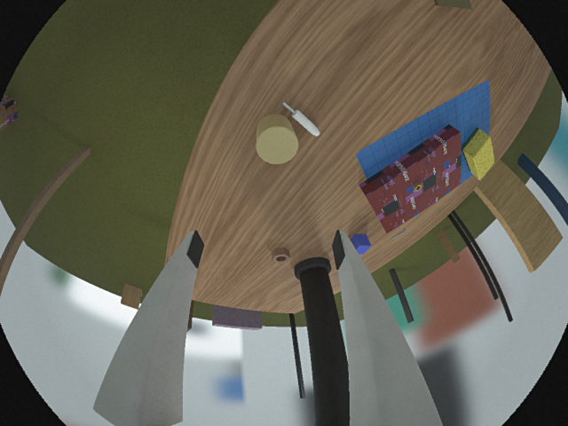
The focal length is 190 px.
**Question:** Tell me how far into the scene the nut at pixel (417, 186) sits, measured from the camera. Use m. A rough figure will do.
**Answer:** 0.25 metres

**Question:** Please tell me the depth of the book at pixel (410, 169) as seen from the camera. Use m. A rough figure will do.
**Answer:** 0.23 metres

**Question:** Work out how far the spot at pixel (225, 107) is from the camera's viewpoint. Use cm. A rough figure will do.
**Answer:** 18 centimetres

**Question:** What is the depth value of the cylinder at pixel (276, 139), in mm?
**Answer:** 168 millimetres

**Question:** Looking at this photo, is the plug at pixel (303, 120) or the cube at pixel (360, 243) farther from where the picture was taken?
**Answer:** the cube

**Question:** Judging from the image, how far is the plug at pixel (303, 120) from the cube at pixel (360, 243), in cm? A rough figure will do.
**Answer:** 26 centimetres

